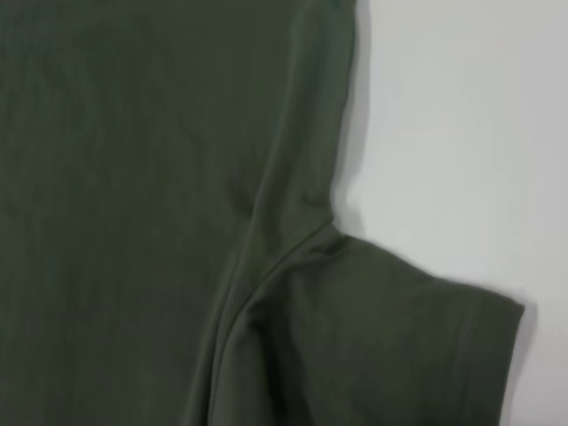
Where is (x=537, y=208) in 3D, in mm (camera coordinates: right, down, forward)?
(104, -2, 228)

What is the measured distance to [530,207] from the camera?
22.9 cm

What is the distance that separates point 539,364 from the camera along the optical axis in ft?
0.681

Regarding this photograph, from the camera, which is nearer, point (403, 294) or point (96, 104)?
point (403, 294)

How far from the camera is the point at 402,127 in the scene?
0.861 ft

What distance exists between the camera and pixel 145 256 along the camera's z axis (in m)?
0.277

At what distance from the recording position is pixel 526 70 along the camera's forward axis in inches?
9.99

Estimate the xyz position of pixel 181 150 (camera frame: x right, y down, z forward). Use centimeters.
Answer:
(-6.0, -3.5, 29.8)

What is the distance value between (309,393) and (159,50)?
0.733 ft

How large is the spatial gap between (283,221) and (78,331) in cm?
11.7

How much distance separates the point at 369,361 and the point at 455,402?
0.120ft

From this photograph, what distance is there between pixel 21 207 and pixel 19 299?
56 millimetres

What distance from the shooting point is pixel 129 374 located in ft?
0.836

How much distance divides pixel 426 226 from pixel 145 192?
150 mm

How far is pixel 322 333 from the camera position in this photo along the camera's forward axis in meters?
0.237

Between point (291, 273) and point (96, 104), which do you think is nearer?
point (291, 273)

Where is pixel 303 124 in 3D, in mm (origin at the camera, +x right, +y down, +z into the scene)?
(8, -46, 277)

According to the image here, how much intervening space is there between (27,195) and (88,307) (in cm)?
8.7

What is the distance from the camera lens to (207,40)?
32.4 cm

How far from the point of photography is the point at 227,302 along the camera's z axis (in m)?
0.249
